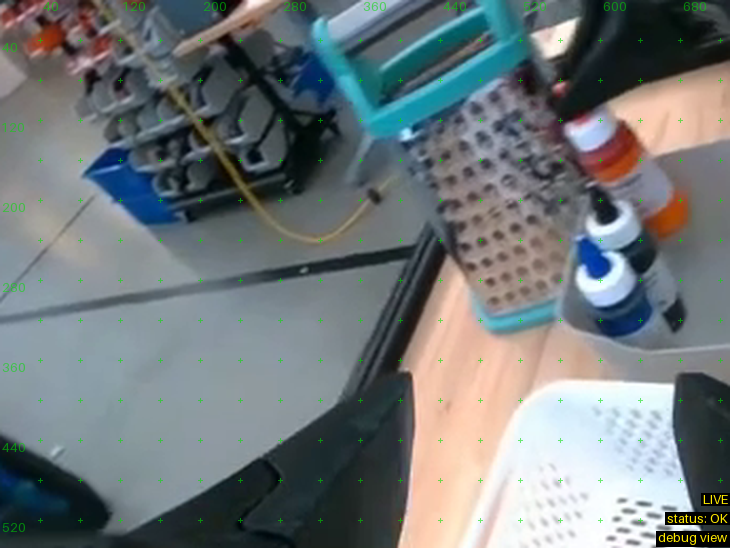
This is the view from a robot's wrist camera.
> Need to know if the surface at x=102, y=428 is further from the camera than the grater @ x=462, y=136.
yes
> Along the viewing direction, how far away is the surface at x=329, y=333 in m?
2.3
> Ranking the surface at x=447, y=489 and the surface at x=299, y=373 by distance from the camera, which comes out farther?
surface at x=299, y=373
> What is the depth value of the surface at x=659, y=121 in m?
0.6
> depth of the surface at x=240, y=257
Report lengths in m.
3.1
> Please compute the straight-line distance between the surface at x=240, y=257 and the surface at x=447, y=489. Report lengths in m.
2.8
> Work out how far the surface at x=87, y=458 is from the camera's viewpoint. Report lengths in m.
2.7
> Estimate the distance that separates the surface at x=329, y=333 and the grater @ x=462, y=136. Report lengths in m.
1.9
